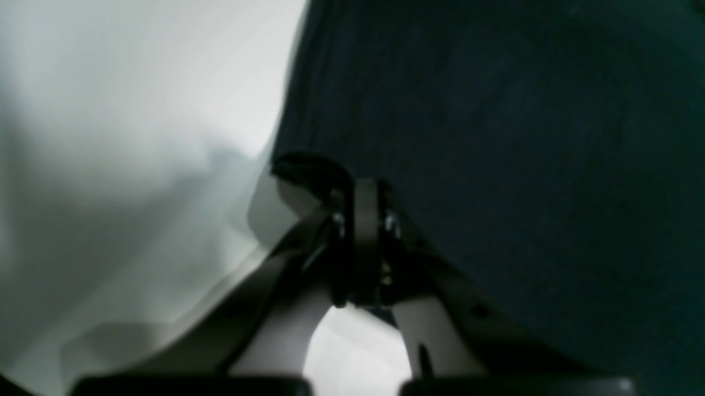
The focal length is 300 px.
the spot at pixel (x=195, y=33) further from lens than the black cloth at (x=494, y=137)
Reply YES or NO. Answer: NO
